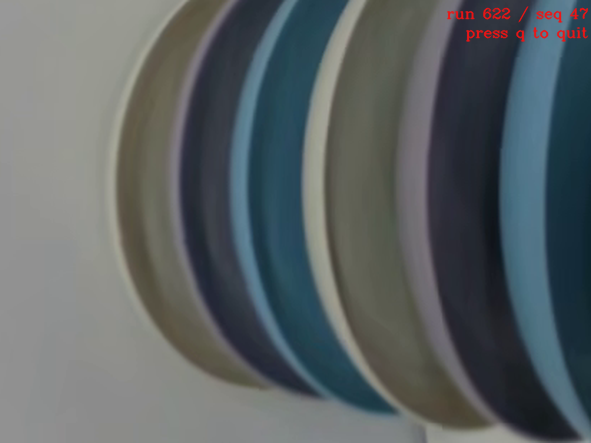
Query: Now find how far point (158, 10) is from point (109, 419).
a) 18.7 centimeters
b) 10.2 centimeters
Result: a)
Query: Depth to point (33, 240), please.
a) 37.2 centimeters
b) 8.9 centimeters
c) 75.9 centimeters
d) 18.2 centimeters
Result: a)
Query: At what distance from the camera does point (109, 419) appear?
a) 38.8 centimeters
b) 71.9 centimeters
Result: a)
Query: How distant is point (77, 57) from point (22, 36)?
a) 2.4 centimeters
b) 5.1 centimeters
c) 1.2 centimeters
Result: a)
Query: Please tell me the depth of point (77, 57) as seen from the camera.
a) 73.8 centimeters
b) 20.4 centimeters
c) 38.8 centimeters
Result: c)
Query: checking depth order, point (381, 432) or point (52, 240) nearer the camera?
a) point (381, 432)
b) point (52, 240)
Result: b)
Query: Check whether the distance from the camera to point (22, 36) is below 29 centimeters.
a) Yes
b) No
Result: b)
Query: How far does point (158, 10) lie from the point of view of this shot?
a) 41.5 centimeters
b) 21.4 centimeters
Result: a)
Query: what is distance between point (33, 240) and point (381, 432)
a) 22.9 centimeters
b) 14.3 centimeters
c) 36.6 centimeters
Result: a)
